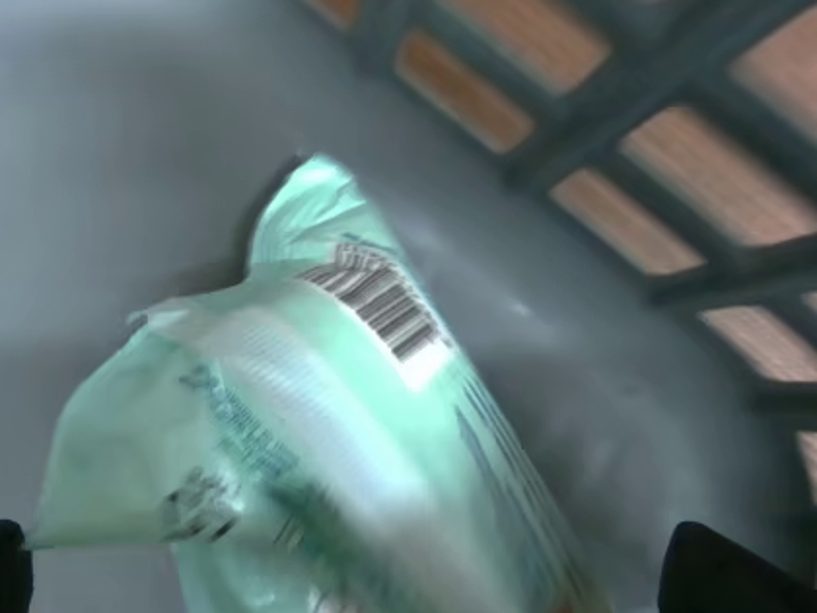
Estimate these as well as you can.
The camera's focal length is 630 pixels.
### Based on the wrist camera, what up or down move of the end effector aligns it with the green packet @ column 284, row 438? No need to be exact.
2 mm up

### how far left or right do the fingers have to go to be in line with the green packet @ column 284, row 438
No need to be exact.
9 mm to the left

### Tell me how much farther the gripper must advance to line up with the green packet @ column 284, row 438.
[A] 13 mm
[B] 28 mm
B

